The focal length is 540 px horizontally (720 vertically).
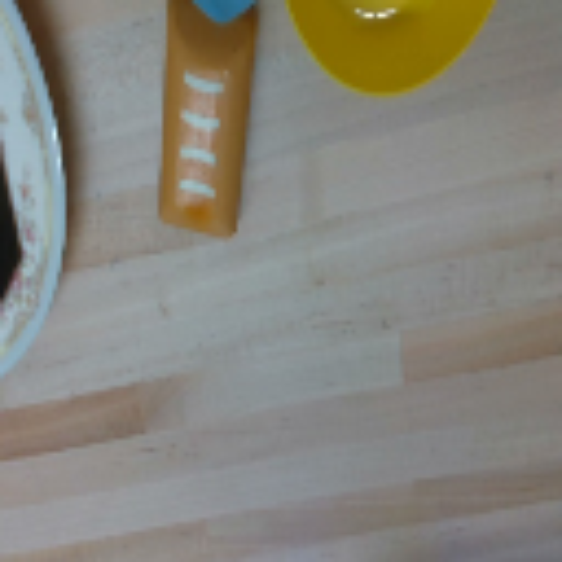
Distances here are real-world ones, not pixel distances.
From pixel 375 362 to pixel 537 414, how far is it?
0.12 metres

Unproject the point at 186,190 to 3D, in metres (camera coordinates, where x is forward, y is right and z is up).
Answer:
(0.322, -0.056, 0.039)

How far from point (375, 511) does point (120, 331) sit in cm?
21.5

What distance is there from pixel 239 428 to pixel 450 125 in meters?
0.21

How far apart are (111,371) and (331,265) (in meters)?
0.16

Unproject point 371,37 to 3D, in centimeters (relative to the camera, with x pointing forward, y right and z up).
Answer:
(29.8, 4.9, 9.9)

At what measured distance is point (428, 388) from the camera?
1.260ft

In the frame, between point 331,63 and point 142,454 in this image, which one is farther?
point 142,454

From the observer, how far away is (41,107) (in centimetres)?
31.8

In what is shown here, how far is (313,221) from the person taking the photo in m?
0.35

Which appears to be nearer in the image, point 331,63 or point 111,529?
point 331,63

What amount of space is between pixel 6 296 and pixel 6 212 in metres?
0.04

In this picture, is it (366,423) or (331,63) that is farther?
(366,423)

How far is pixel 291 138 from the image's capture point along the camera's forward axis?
0.33 m

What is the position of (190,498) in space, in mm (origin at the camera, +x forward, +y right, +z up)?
(416, -69, -125)

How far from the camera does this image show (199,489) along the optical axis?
1.358 ft

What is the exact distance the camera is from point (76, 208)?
13.76 inches

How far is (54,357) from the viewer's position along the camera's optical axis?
0.38m

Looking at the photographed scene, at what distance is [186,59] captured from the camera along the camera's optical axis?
30.1cm

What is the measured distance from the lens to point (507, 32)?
31.1 centimetres

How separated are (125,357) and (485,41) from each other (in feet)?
0.90
